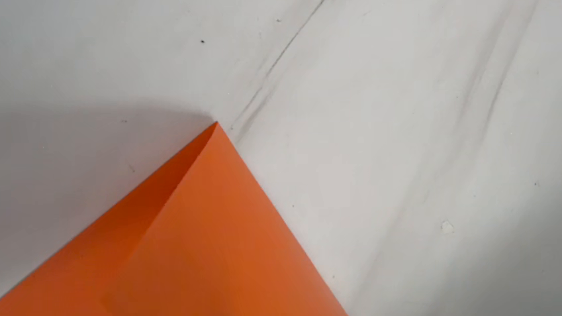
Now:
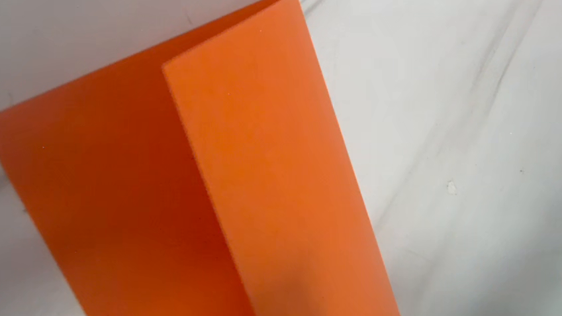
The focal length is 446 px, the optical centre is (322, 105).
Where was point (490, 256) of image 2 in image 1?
[507, 279]
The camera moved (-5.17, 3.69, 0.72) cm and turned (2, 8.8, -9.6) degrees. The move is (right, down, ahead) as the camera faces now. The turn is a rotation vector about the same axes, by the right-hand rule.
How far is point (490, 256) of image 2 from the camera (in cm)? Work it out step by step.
In image 1: (507, 279)
Lens distortion: small, but non-square pixels can throw off triangulation
Depth by eye ≈ 27.5 cm
